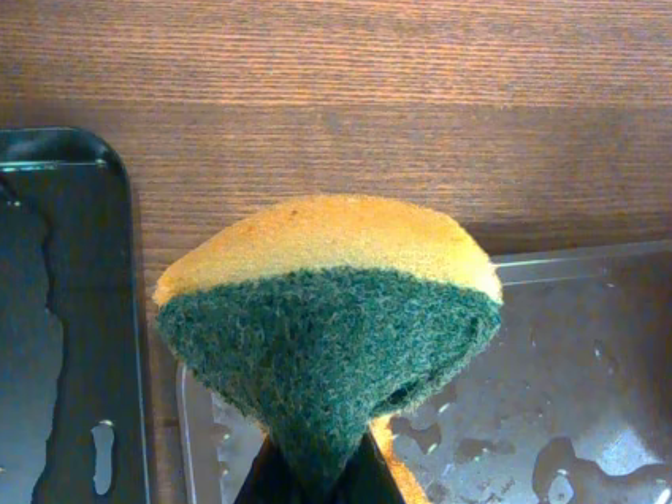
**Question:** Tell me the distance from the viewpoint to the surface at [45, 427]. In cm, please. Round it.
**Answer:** Around 24 centimetres.

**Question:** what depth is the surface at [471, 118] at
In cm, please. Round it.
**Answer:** Somewhere near 26 centimetres.

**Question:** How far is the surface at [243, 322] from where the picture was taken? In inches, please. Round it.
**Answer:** 3 inches from the camera.

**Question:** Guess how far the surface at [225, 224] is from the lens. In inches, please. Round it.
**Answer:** That's 10 inches.

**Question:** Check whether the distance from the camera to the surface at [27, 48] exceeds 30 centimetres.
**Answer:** no

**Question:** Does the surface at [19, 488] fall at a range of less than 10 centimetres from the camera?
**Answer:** no

